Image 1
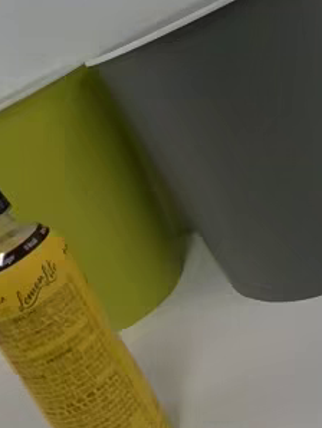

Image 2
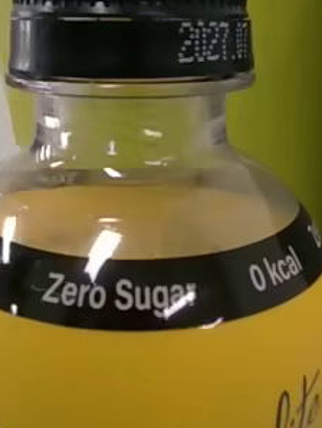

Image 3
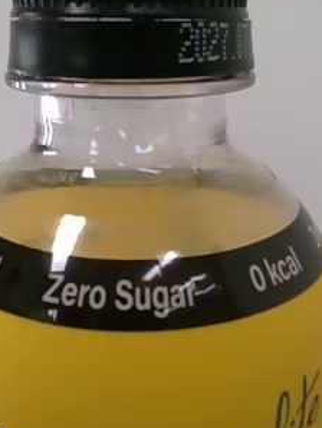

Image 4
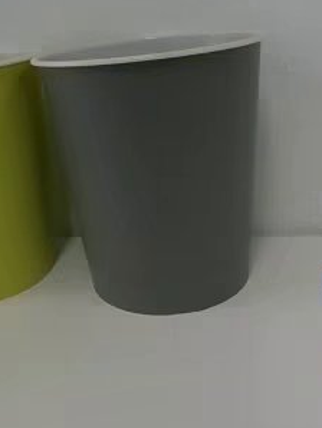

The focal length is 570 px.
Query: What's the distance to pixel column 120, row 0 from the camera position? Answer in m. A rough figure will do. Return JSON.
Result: {"answer_m": 0.57}
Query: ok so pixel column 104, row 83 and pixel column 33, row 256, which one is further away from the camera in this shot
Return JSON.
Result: {"answer": "pixel column 33, row 256"}
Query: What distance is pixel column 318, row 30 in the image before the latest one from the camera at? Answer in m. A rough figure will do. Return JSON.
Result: {"answer_m": 0.31}
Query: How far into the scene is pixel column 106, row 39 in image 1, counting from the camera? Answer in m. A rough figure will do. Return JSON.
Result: {"answer_m": 0.56}
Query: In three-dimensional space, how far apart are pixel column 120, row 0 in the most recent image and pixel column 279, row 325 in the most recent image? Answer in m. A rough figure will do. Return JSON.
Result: {"answer_m": 0.36}
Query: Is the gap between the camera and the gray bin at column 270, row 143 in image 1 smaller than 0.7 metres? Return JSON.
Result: {"answer": true}
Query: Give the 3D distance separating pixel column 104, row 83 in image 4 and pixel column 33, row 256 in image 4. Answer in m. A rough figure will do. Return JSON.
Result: {"answer_m": 0.23}
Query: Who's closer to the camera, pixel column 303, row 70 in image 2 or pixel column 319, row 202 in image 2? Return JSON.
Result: {"answer": "pixel column 303, row 70 in image 2"}
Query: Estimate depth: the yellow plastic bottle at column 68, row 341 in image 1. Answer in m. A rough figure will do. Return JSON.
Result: {"answer_m": 0.31}
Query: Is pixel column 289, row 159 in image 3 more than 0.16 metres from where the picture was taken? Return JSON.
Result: {"answer": true}
